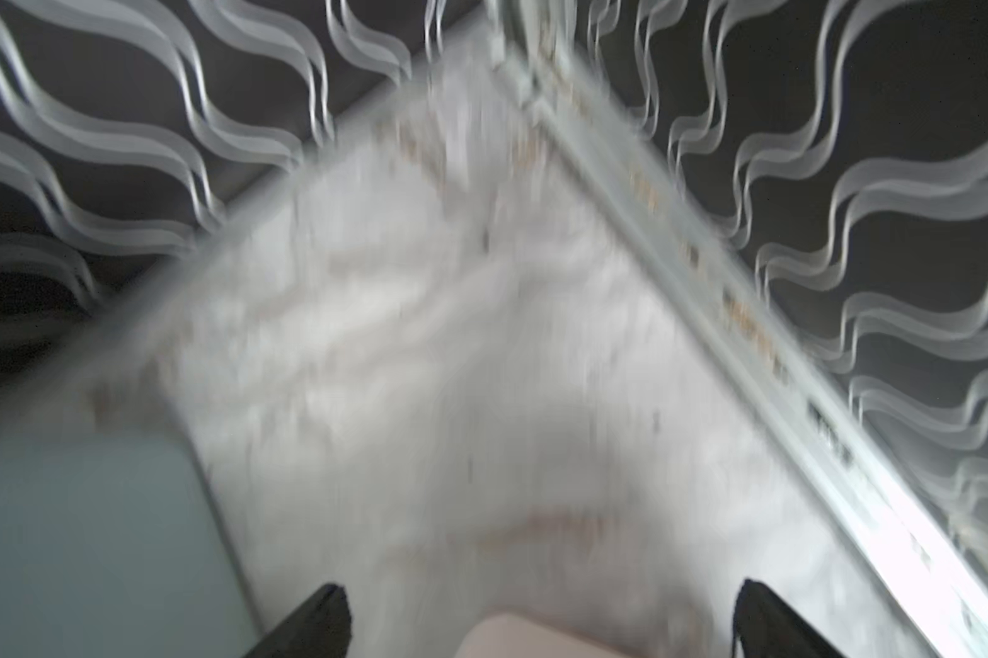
> In the left-right direction, how far is the rail at <893, 538> from the fingers in centimeters? Answer in a sentence.
To be in line with the rail at <893, 538>, the fingertips should slide 16.1 centimeters to the right.
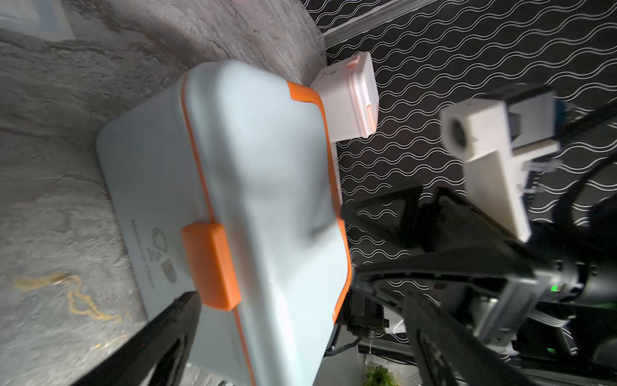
> In the left-right direction, how far is the blue-grey kit at <267, 167> from the fingers in centimeters? Answer in a sentence.
To be in line with the blue-grey kit at <267, 167>, the fingertips should slide 2.3 centimeters to the left.
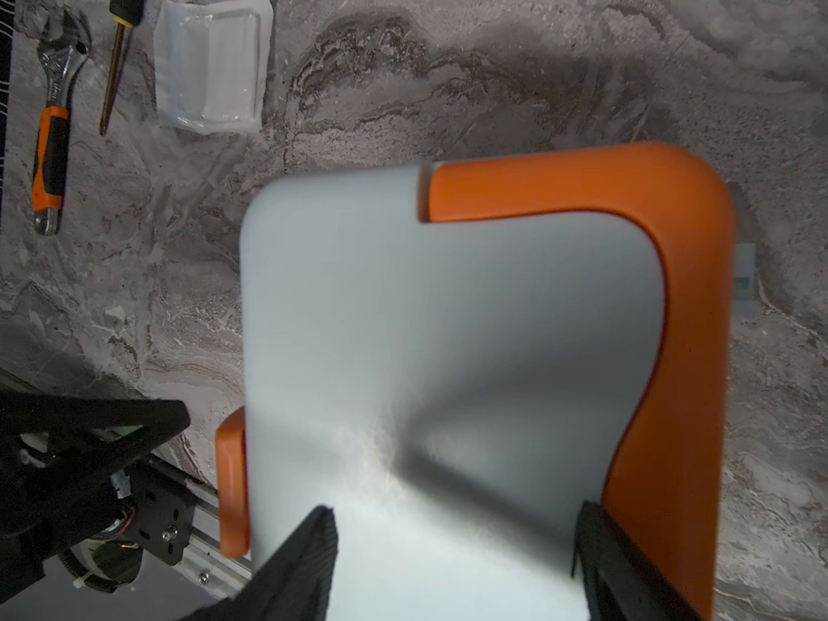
> In the left-right direction, how far is the orange handle at <679, 282> from the fingers in centimeters? Answer in a sentence.
To be in line with the orange handle at <679, 282>, the fingertips should slide 5.0 centimeters to the right.
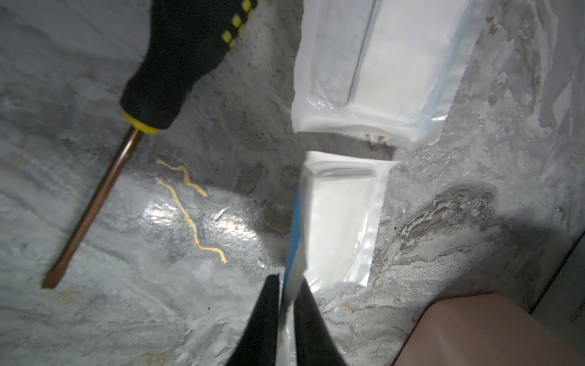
> In the left-right direction, how far is the screwdriver at <170, 63> from the fingers in centimeters? Answer in a sentence.
To be in line with the screwdriver at <170, 63>, the fingertips should slide 4.0 centimeters to the left.
